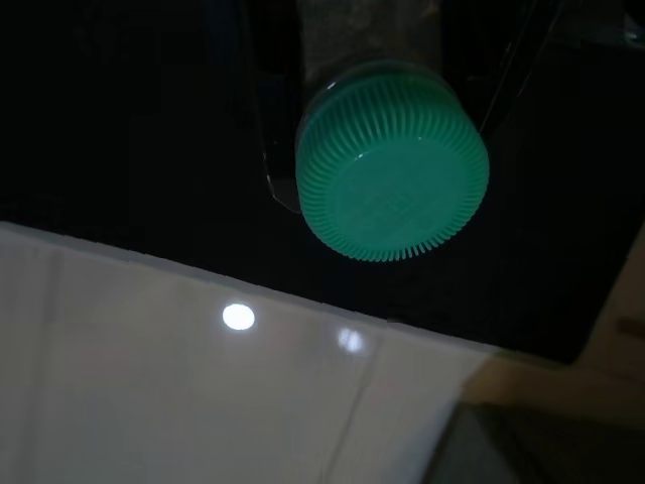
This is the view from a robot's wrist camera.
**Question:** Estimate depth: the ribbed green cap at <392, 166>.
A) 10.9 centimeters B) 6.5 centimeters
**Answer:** B)

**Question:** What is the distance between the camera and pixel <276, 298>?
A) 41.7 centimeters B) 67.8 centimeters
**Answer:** B)

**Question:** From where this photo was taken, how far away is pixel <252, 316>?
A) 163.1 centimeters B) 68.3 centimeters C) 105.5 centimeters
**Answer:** B)

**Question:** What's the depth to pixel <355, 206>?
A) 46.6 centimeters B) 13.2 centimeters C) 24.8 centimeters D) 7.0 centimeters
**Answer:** D)

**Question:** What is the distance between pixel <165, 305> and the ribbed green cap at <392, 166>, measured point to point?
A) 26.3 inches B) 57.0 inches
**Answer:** A)

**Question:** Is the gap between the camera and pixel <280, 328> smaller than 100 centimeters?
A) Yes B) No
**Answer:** A)

